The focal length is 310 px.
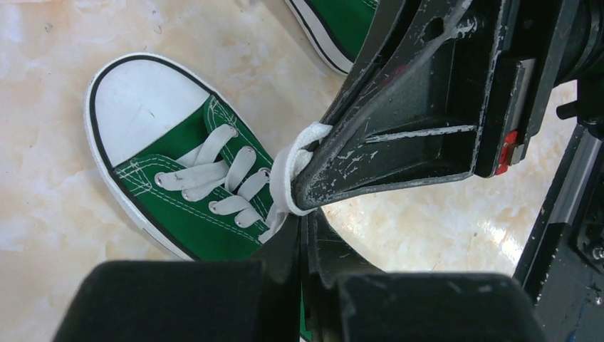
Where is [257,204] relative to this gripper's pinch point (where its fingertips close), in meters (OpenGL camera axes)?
(-0.028, 0.000, -0.026)

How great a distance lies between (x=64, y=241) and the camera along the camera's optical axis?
18.6 cm

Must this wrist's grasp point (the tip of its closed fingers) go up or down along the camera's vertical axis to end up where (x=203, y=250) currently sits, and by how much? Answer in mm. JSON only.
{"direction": "down", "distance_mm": 29}

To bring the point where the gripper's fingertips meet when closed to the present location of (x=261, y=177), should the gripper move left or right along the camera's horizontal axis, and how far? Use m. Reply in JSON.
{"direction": "left", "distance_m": 0.026}

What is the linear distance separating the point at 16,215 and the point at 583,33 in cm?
30.8

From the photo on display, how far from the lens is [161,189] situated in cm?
17.8

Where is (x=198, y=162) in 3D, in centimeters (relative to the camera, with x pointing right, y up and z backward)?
(-6.3, 0.5, -17.7)

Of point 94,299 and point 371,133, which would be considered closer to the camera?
point 94,299

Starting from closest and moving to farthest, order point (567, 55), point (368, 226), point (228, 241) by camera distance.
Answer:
1. point (567, 55)
2. point (228, 241)
3. point (368, 226)

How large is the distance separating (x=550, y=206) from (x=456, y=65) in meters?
0.346

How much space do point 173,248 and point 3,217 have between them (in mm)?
97

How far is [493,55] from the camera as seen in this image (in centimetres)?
11.3

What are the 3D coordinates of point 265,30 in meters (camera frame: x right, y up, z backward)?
(-0.035, 0.119, -0.258)

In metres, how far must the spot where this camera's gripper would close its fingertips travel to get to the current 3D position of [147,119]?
0.106

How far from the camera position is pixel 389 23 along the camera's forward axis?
0.415ft

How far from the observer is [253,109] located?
244 mm

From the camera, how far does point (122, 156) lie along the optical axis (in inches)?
6.81

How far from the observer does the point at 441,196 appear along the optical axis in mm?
304

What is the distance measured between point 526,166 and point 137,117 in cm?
40.2

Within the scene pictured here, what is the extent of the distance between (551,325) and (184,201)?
400mm

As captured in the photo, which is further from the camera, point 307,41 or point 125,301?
point 307,41

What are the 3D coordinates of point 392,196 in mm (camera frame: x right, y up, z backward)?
(78, -23, -281)

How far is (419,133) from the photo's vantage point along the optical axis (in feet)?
0.412

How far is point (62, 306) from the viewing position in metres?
0.181

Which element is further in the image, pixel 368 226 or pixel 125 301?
pixel 368 226

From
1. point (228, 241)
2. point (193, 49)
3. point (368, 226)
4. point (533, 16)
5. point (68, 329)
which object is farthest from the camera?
point (368, 226)

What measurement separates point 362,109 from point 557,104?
1.390ft
